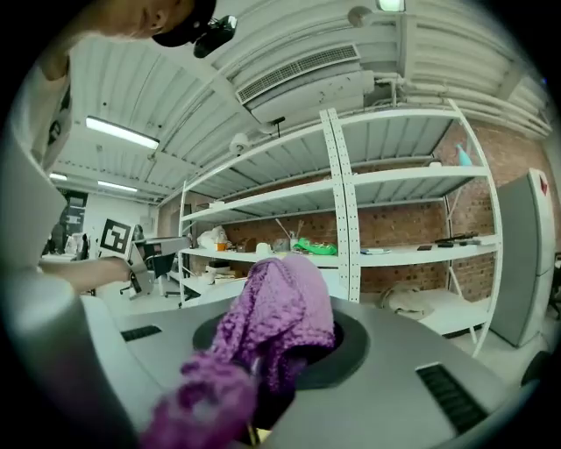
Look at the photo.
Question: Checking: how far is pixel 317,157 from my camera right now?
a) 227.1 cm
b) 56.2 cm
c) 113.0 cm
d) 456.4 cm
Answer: c

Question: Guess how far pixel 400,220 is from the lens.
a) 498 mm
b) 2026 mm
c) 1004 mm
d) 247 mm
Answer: c

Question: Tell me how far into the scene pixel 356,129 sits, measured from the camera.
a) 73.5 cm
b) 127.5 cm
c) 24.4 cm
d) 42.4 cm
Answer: a

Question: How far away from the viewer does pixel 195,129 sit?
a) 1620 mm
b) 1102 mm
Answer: a

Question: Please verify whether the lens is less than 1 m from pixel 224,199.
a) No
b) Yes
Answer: a

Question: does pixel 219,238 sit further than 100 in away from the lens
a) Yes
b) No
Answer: b

